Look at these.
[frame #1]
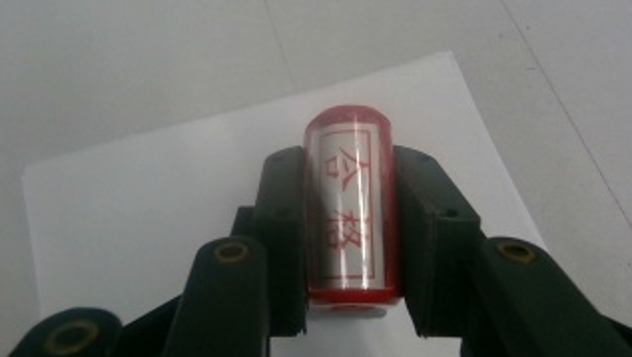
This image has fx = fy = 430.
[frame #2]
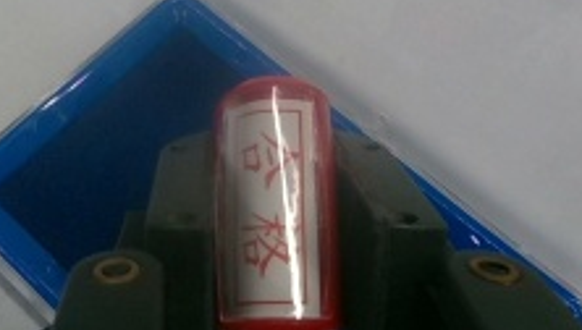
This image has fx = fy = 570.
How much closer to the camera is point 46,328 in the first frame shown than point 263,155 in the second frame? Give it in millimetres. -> 35 millimeters
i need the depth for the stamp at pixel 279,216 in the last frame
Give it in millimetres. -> Approximately 91 millimeters
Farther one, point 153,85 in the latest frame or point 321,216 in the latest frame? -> Point 153,85 in the latest frame
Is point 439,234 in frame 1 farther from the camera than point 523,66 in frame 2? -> Nope
